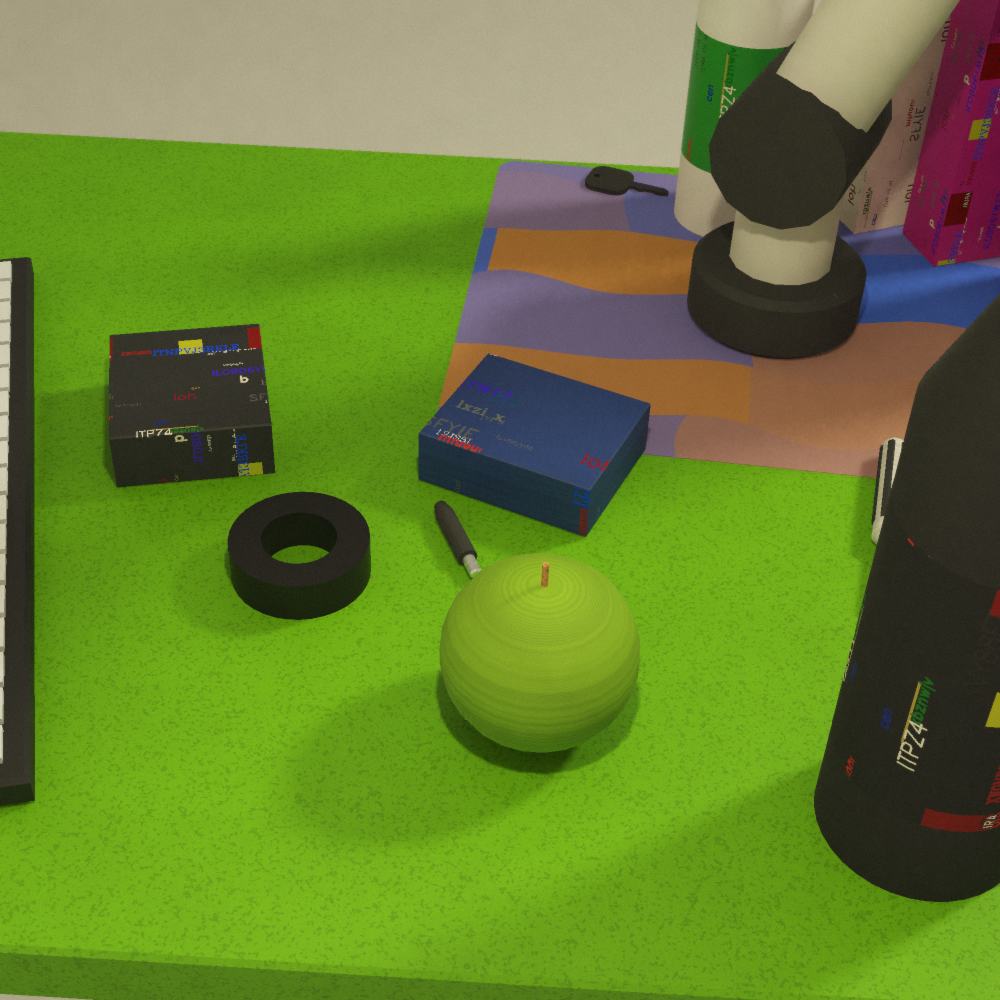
Q: The box at column 188, row 405 is how far from the camera?
A: 71 cm, roughly.
Q: Quick one: the plug at column 457, row 537 nearer the lens than the key at column 617, row 182?
A: yes
Q: Please report the distance between the lens and the spot at pixel column 759, row 251.
A: The spot at pixel column 759, row 251 sits about 79 cm away.
Q: Depth ordering question: the spot at pixel column 25, row 465 in front of the spot at pixel column 839, row 346 relative to the camera?
A: yes
Q: Tell me how far into the scene the spot at pixel column 844, row 179 sits, measured from the camera.
A: Close to 73 cm.
Q: How far does the spot at pixel column 207, row 262 lie from the point of view of this shot?
A: The camera is 86 cm from the spot at pixel column 207, row 262.
